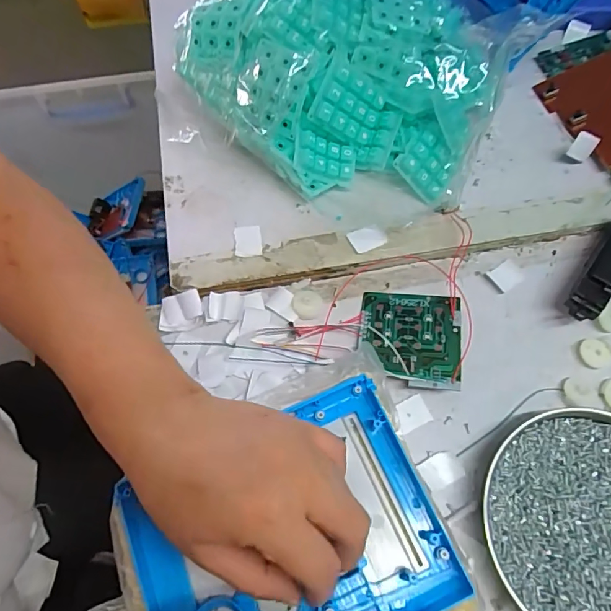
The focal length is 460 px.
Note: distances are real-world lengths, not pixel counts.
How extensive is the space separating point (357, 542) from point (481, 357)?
17.5 centimetres

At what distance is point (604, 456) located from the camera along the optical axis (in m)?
0.304

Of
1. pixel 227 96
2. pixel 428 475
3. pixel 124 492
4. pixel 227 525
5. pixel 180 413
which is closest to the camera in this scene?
pixel 227 525

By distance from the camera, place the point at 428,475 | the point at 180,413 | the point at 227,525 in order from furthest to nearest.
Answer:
the point at 428,475
the point at 180,413
the point at 227,525

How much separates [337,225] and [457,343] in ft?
0.431

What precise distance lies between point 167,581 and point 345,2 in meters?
0.416

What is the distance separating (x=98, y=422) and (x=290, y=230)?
0.206 m

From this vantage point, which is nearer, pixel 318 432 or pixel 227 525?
pixel 227 525

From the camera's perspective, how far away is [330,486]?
0.236 meters

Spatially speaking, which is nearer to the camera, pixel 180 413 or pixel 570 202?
pixel 180 413

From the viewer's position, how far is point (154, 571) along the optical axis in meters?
0.260

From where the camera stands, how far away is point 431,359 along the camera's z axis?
1.080 feet

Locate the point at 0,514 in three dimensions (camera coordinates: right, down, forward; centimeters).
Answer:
(-16.2, 11.1, 24.5)

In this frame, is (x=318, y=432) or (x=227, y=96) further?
(x=227, y=96)

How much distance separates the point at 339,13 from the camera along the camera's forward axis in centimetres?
35.4

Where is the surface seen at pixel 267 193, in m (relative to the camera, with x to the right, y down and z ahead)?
(-0.032, -0.094, 0.388)

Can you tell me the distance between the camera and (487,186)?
39.2 cm

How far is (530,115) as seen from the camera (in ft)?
1.396

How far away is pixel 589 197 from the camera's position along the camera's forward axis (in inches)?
15.18

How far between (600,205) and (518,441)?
0.212m

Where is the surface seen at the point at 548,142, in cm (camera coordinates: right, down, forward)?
(21.6, -14.5, 41.0)

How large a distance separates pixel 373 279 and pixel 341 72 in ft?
0.508

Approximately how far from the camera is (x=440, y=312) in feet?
1.134
